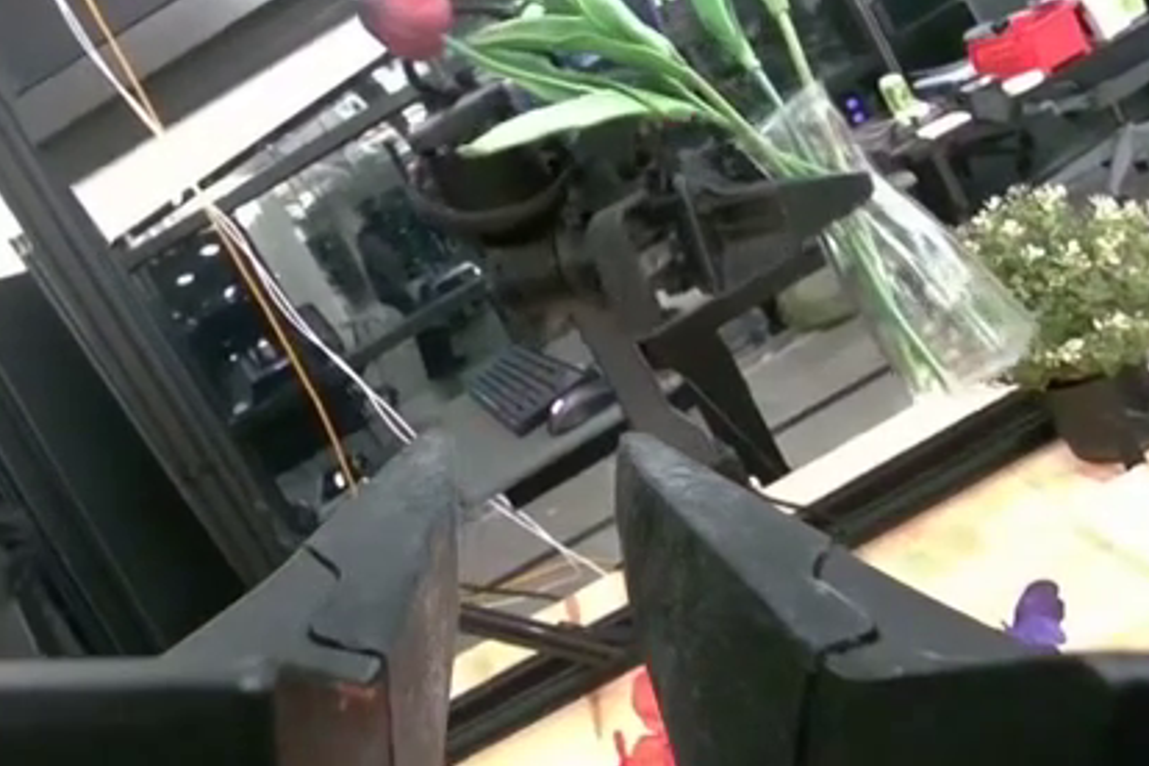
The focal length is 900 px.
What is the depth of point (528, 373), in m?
1.588
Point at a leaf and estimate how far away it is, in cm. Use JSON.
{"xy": [609, 104], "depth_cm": 42.6}
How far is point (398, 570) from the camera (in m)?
0.070
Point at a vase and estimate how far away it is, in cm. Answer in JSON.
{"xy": [950, 323], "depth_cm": 36.7}
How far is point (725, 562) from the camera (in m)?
0.072
